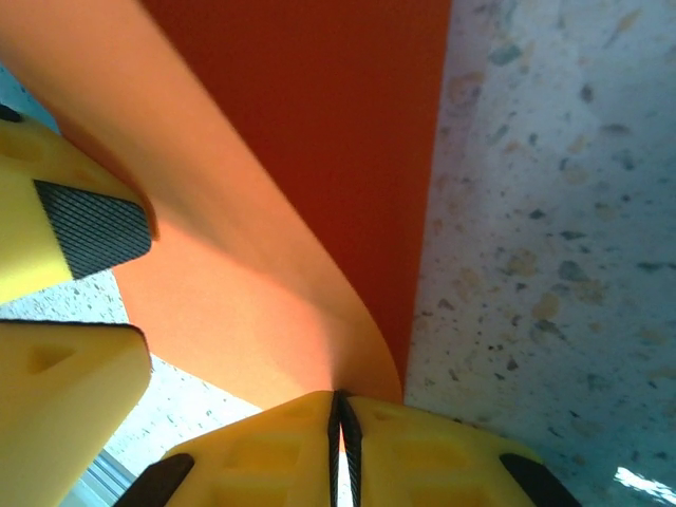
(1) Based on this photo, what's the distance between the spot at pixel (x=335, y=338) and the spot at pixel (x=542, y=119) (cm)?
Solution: They're about 5.2cm apart.
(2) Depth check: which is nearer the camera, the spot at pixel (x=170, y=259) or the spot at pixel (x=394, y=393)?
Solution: Should be the spot at pixel (x=394, y=393).
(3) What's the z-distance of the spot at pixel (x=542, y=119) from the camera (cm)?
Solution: The depth is 4.7cm.
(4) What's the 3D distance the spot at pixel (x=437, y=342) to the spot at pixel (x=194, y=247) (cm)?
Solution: About 5.8cm.
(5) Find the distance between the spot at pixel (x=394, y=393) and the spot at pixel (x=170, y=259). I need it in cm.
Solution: Roughly 6.3cm.
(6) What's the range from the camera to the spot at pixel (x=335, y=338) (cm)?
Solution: Roughly 8.1cm.
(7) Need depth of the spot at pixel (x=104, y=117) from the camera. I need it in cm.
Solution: Looks like 8.7cm.
